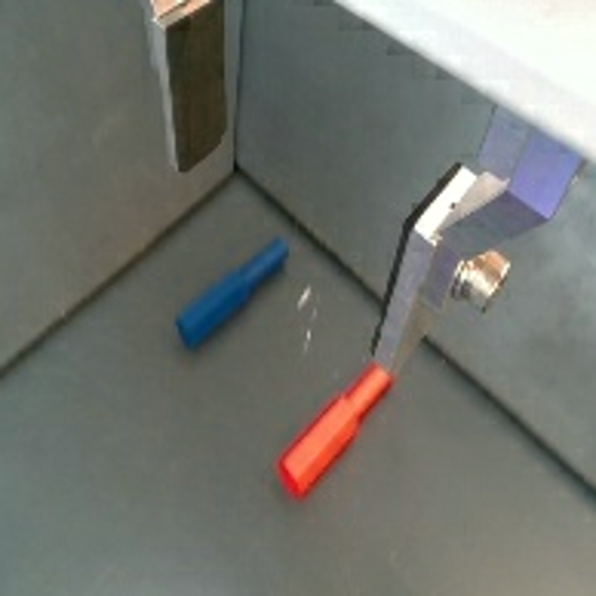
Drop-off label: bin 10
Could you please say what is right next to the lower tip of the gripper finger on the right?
The narrow end of the red peg-like object is right next to it.
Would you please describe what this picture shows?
The picture shows a blue and a red peg-like object lying on a dark grey surface in a corner between grey walls, with parts of a gripper reaching in from above.
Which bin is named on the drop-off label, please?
The label names bin 10.
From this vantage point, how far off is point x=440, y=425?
34.0 cm
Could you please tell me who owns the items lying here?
I'm sorry, but I can't tell who owns them from the photo.
